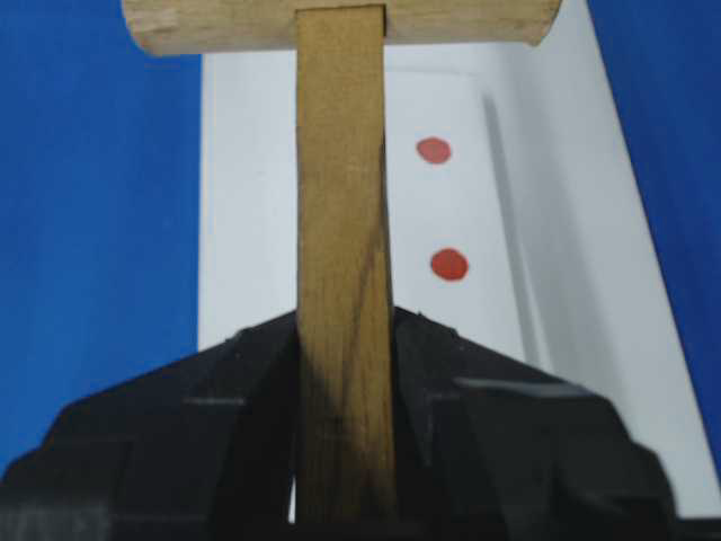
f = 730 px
Looking at this photo, what's the depth of the surface at (47, 138) (metres)?
0.357
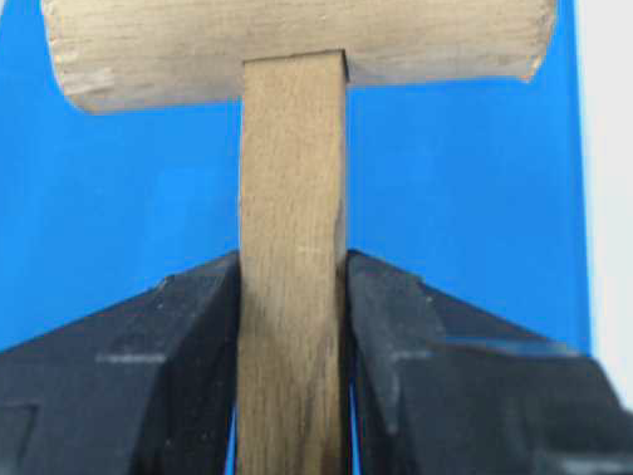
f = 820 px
Looking at this photo, what's the depth of the surface at (6, 40) (metres)?
0.432
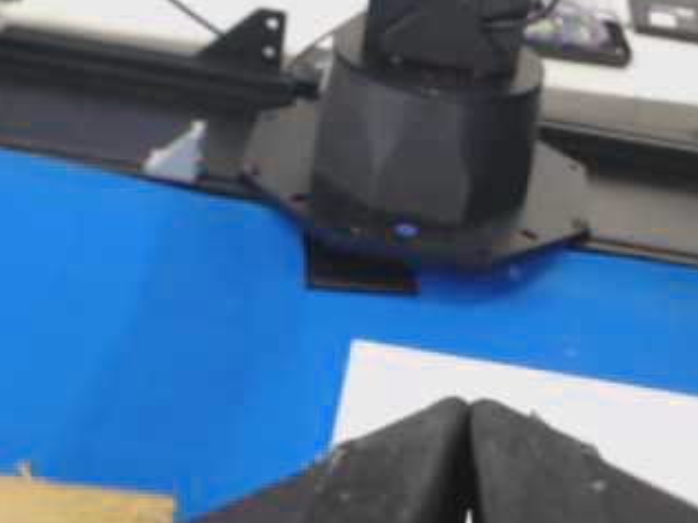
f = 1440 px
Looking at this photo, what's the depth of the surface at (253, 380) (metres)?
0.537
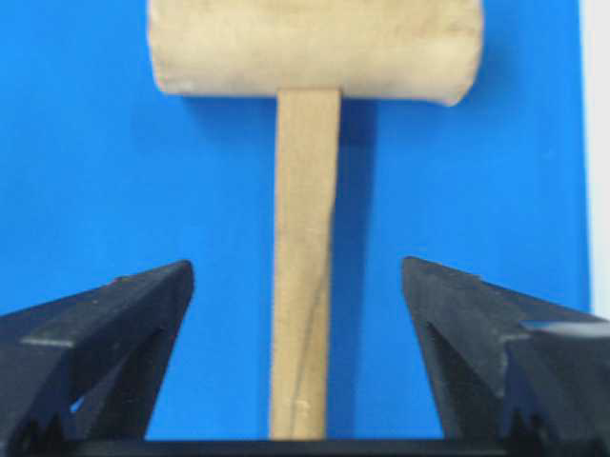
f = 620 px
Looking at this photo, what's the depth of the surface at (396, 51) (metres)?
0.199
